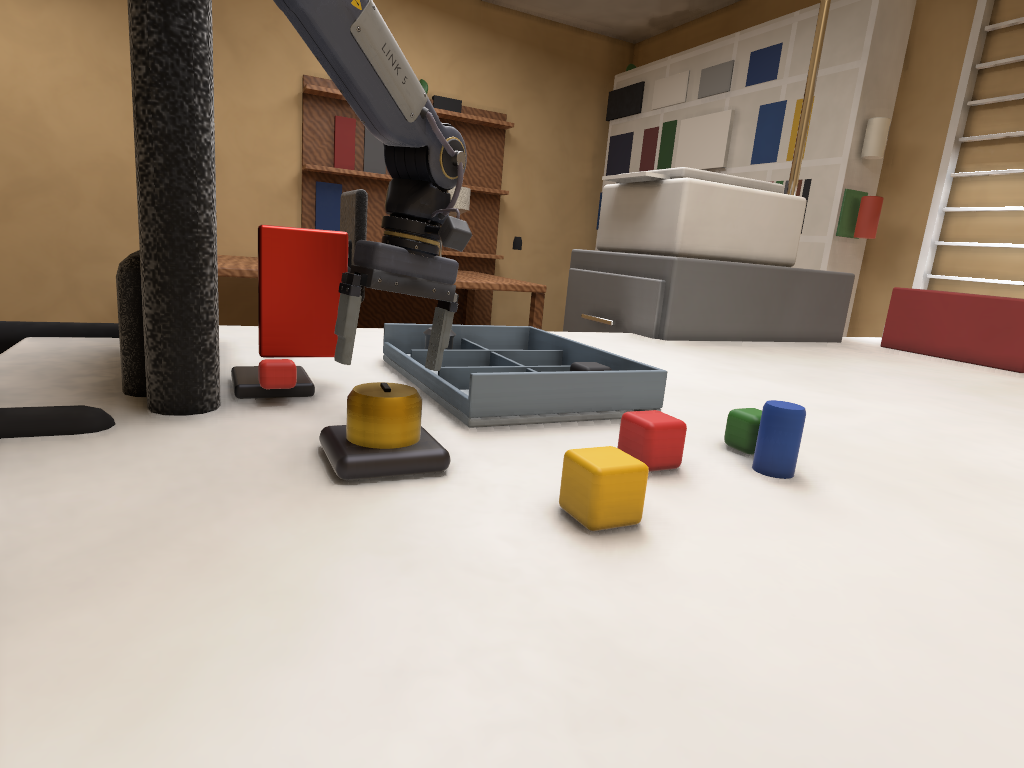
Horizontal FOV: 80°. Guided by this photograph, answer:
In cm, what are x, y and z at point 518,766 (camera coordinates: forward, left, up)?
(24.0, -0.3, -15.1)

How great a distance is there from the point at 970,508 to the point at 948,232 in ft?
10.230

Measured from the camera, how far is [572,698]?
0.279 meters

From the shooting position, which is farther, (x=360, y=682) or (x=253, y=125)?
(x=253, y=125)

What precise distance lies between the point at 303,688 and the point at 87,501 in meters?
0.263

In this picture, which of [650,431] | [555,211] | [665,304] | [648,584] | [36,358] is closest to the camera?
[648,584]

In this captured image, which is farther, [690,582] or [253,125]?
[253,125]

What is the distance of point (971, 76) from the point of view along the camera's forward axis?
9.368ft

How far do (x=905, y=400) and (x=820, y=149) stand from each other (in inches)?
107.25

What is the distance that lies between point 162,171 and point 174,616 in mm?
443

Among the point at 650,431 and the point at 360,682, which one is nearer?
the point at 360,682

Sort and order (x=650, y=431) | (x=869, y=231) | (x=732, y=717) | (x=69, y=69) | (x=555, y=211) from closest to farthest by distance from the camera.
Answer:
(x=732, y=717)
(x=650, y=431)
(x=869, y=231)
(x=69, y=69)
(x=555, y=211)

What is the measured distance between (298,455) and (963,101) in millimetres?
3580

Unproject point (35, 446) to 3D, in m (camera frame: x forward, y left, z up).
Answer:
(0.515, 0.405, -0.053)

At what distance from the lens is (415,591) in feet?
1.156

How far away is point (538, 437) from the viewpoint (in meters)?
0.660

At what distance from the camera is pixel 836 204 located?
3.166m

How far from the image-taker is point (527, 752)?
24.7 centimetres

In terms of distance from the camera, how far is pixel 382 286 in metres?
0.636

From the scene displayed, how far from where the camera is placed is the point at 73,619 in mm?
303

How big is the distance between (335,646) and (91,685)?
102 mm

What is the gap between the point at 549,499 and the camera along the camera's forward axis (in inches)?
19.64

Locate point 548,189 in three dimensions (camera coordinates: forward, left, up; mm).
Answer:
(5104, -307, 1638)
